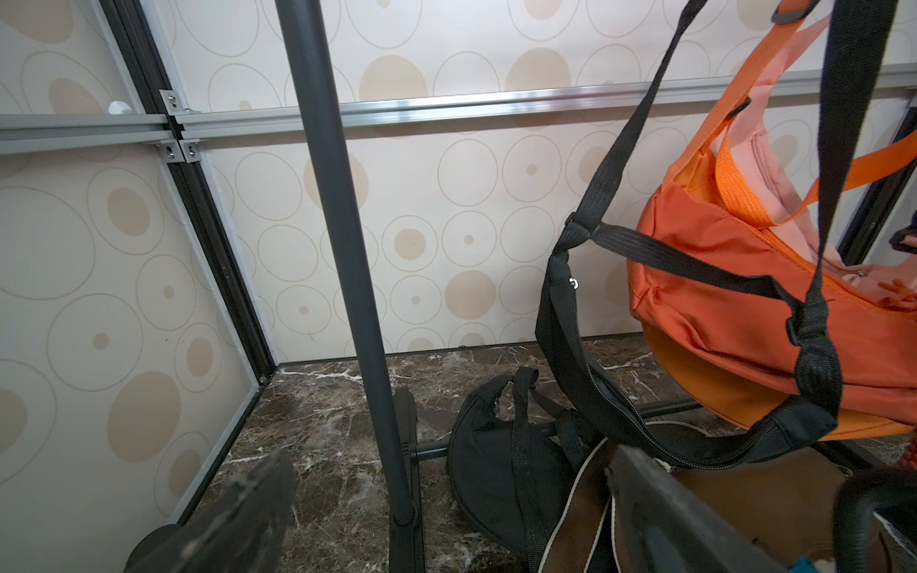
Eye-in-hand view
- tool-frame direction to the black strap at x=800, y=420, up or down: Down.
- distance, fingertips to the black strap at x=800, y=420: 12.0 inches.
